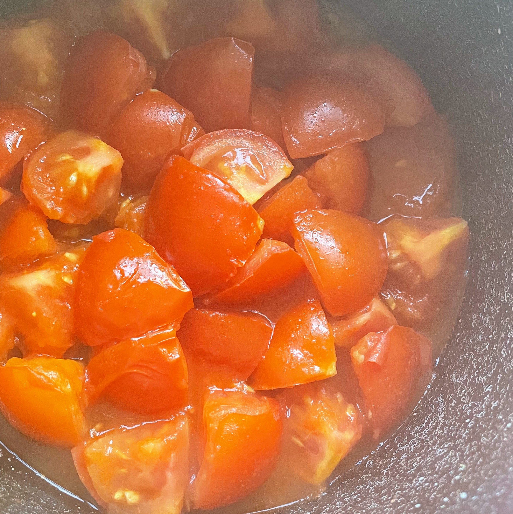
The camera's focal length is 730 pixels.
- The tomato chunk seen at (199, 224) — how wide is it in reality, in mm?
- 33mm or so.
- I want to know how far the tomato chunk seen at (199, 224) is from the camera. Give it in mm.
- About 244mm from the camera.
